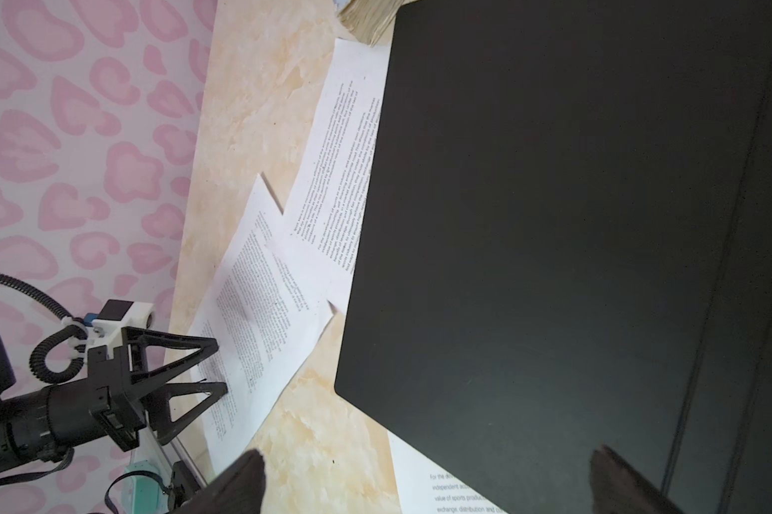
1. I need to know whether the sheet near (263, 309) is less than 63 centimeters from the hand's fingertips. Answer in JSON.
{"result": true}
